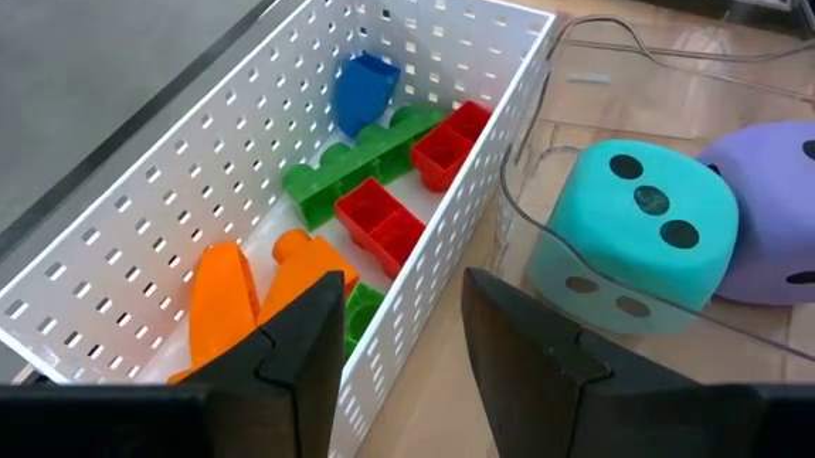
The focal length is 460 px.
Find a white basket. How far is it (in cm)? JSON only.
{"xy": [85, 314], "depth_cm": 22.2}
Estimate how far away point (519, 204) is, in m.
0.336
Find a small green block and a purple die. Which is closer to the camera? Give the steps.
Small green block: pixel (379, 159), depth ≈ 32.6 cm
Purple die: pixel (763, 158), depth ≈ 24.2 cm
Depths: 24.2 < 32.6
Answer: purple die
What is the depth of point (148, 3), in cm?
202.1
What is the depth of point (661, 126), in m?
0.366
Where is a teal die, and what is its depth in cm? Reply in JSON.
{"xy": [647, 214], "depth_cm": 22.6}
